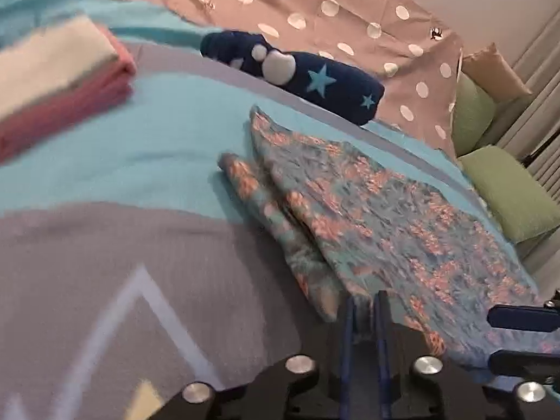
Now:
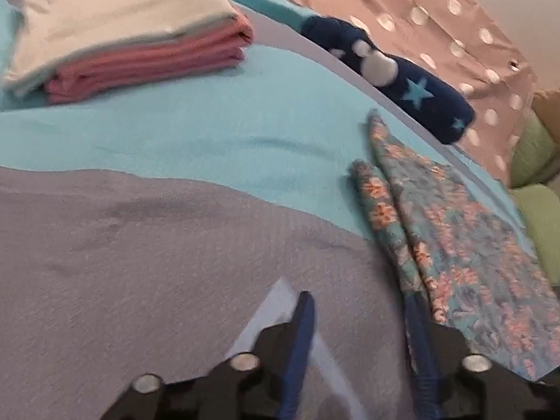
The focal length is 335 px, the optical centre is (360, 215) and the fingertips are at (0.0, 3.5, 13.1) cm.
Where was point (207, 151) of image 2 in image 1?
[94, 176]
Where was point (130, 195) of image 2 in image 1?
[32, 225]
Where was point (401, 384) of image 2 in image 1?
[265, 350]
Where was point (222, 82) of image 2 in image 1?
[114, 115]
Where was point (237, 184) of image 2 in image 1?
[115, 197]
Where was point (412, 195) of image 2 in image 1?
[290, 173]
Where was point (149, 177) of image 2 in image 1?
[48, 208]
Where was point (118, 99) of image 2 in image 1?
[32, 151]
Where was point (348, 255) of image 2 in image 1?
[210, 238]
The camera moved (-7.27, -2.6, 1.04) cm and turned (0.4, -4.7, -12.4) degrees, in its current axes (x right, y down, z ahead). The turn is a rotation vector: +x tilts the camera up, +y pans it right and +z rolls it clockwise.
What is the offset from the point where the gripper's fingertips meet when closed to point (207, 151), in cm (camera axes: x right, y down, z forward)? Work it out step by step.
Match in image 1: (94, 176)
Lens distortion: too large to triangulate
Depth by eye ≈ 18.6 cm
Right of the camera ≈ -9.3 cm
Down from the camera ≈ -3.9 cm
Offset = (right, down, depth) - fingertips = (-9.3, -3.9, 18.6) - (0.0, 3.5, 13.1) = (-9.3, -7.4, 5.5) cm
If I closed now, would that point be between the fingertips? no
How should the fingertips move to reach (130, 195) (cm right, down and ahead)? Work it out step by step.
Match in image 1: (32, 225)
Lens distortion: too large to triangulate
Depth by eye ≈ 14.0 cm
Right of the camera ≈ -11.6 cm
Down from the camera ≈ -1.0 cm
Offset = (right, down, depth) - fingertips = (-11.6, -1.0, 14.0) - (0.0, 3.5, 13.1) = (-11.6, -4.5, 0.9) cm
If I closed now, would that point be between the fingertips? no
